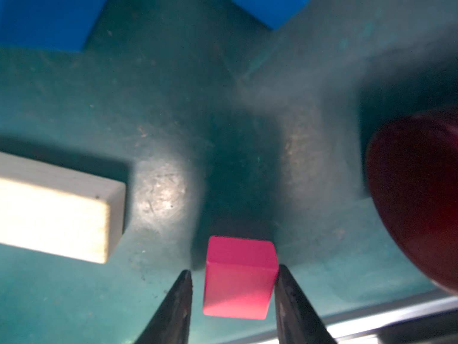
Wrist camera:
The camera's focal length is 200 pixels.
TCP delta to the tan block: Left: 6.9 cm, then up: 4.4 cm, then back: 0.4 cm.
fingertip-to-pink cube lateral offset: Right: 0.6 cm.
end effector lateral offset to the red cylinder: Right: 5.2 cm.
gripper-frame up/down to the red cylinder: Up: 5.9 cm.
